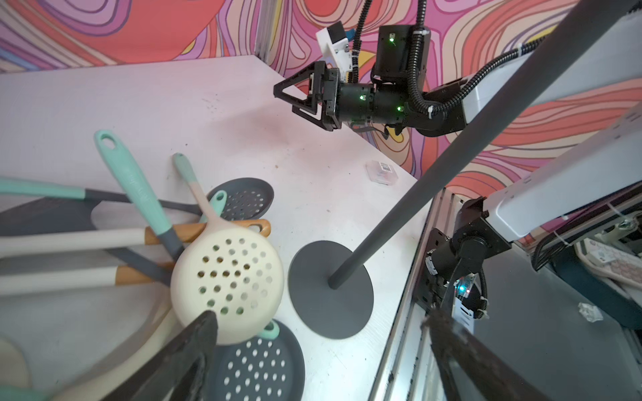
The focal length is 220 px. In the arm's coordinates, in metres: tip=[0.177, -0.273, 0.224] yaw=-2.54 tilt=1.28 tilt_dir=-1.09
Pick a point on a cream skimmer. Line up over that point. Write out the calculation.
Cream skimmer: at (229, 274)
Where the gripper would land: (246, 392)
Gap right in the picture ~ -0.046 m
Gap up in the picture ~ 0.068 m
Picture right, in the arm's axes = (cos(yaw), sin(yaw)) = (cos(-2.54), sin(-2.54)) = (-0.824, -0.566)
Picture up, in the arm's axes = (-sin(yaw), cos(yaw)) = (0.566, -0.824)
Move = gap right * picture right + gap up * picture up = -0.046 * (-0.824, -0.566) + 0.068 * (0.566, -0.824) = (0.076, -0.030) m
New position = tip + move = (0.177, -0.273) + (0.076, -0.030) = (0.253, -0.303) m
Distance to move = sqrt(0.076**2 + (-0.030)**2) = 0.082 m
Lined up before the move (within 0.02 m)? 0.082 >= 0.02, so no
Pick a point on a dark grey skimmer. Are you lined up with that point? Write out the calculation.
Dark grey skimmer: at (257, 368)
Where the gripper would land: (246, 392)
Gap right in the picture ~ 0.007 m
Gap up in the picture ~ 0.019 m
Picture right, in the arm's axes = (cos(yaw), sin(yaw)) = (cos(-2.54), sin(-2.54)) = (-0.824, -0.566)
Picture up, in the arm's axes = (-sin(yaw), cos(yaw)) = (0.566, -0.824)
Move = gap right * picture right + gap up * picture up = 0.007 * (-0.824, -0.566) + 0.019 * (0.566, -0.824) = (0.005, -0.020) m
New position = tip + move = (0.177, -0.273) + (0.005, -0.020) = (0.182, -0.293) m
Distance to move = sqrt(0.005**2 + (-0.020)**2) = 0.021 m
Lined up (within 0.02 m)? 0.021 >= 0.02, so no
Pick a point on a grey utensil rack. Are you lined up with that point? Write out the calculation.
Grey utensil rack: at (417, 194)
Where the gripper would land: (246, 392)
Gap right in the picture ~ 0.089 m
Gap up in the picture ~ 0.106 m
Picture right, in the arm's axes = (cos(yaw), sin(yaw)) = (cos(-2.54), sin(-2.54)) = (-0.824, -0.566)
Picture up, in the arm's axes = (-sin(yaw), cos(yaw)) = (0.566, -0.824)
Move = gap right * picture right + gap up * picture up = 0.089 * (-0.824, -0.566) + 0.106 * (0.566, -0.824) = (-0.013, -0.138) m
New position = tip + move = (0.177, -0.273) + (-0.013, -0.138) = (0.164, -0.411) m
Distance to move = sqrt((-0.013)**2 + (-0.138)**2) = 0.139 m
Lined up (within 0.02 m)? 0.139 >= 0.02, so no
